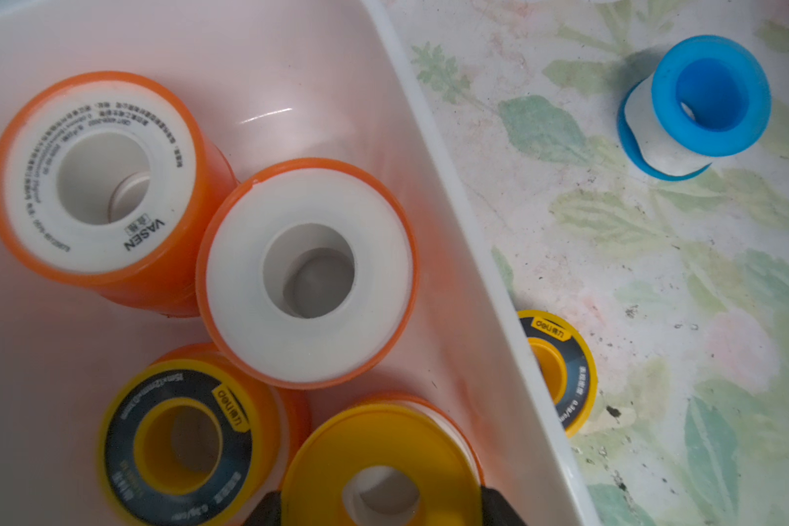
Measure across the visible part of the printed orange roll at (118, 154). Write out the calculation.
Physical size ≈ 6.8 cm
Edges: (80, 286), (142, 77)
Apparent size = √((142 - 80)² + (286 - 77)²) = 218 px
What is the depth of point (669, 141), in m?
0.150
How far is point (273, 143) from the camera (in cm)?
16.2
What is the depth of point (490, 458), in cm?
13.8
